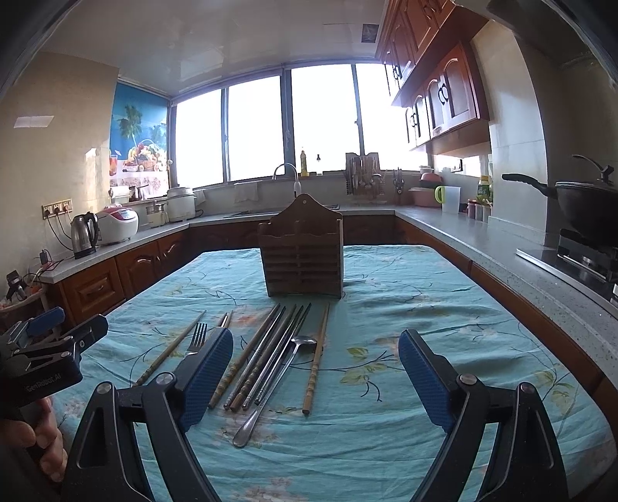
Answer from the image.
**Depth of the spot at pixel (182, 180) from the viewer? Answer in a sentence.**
It's roughly 2.18 m from the lens.

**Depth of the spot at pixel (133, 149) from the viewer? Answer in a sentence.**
It's roughly 1.49 m from the lens.

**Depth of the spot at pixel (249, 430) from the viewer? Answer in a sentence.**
It's roughly 0.17 m from the lens.

